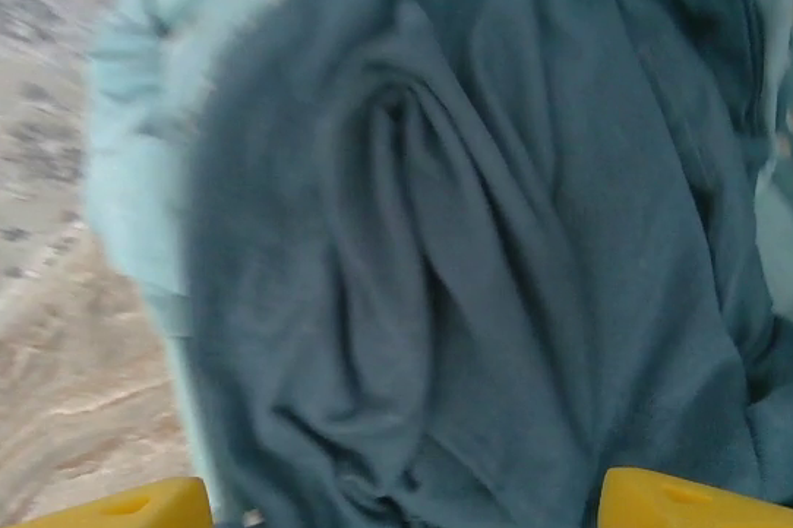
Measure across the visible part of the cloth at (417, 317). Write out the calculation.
True size: about 17.6 cm
Edge pixels: (207, 407), (752, 174)
Apparent size = sqrt((752 - 207)^2 + (407 - 174)^2) = 593 px
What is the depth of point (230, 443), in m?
0.174
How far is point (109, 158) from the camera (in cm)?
19.2
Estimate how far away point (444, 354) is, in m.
0.156
